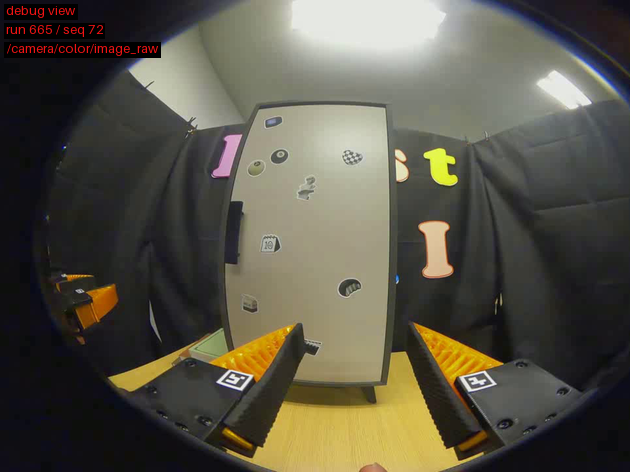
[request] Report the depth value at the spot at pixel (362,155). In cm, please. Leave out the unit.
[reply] 42.4
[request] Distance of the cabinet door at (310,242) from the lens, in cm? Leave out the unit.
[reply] 42.0
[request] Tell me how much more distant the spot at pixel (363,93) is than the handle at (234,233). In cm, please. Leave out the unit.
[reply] 146.1
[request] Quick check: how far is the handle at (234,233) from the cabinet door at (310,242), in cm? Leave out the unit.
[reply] 16.0
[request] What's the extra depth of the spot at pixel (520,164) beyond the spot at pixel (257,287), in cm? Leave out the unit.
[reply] 13.7
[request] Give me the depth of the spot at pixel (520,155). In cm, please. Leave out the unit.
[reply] 55.6
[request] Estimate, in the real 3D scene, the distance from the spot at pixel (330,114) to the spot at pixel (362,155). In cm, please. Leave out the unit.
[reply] 17.1
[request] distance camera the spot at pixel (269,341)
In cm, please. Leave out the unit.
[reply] 11.9
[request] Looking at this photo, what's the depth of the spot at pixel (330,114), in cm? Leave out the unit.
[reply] 45.6
